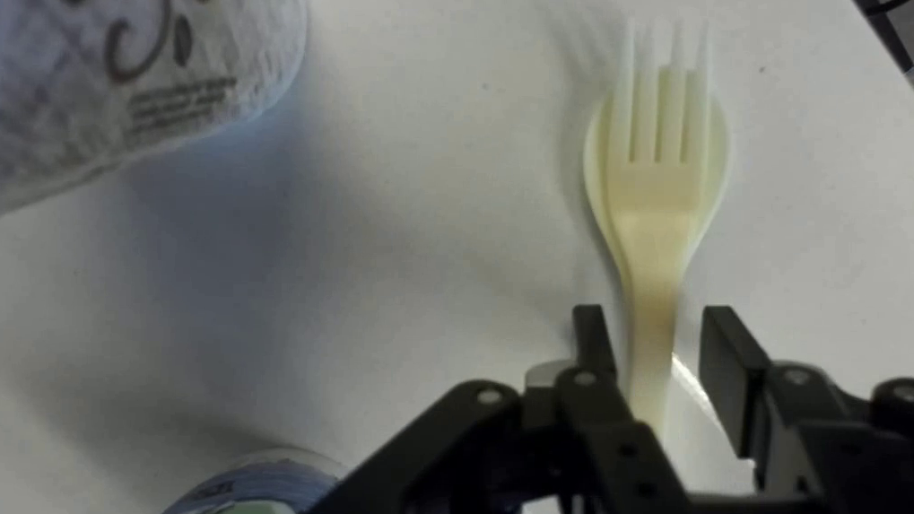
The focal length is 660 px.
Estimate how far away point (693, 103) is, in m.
0.164
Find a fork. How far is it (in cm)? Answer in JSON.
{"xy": [656, 189], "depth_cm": 16.5}
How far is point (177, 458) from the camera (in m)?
0.195
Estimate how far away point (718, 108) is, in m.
0.166
